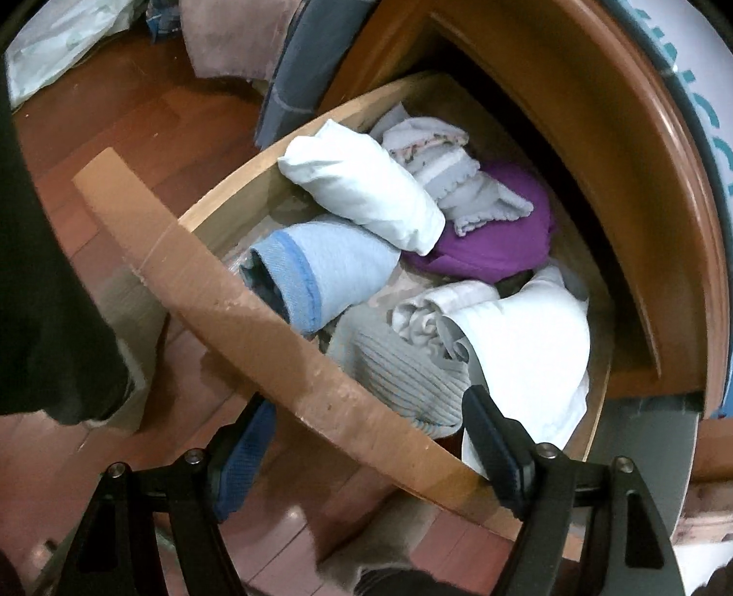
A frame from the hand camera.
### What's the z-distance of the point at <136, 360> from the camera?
25 cm, roughly.

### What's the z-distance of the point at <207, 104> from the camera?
45 cm, roughly.

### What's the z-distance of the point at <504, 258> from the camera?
19 cm, roughly.

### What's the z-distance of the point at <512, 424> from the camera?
8 cm, roughly.

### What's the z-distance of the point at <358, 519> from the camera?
46 cm, roughly.

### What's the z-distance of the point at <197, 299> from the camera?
7 cm, roughly.

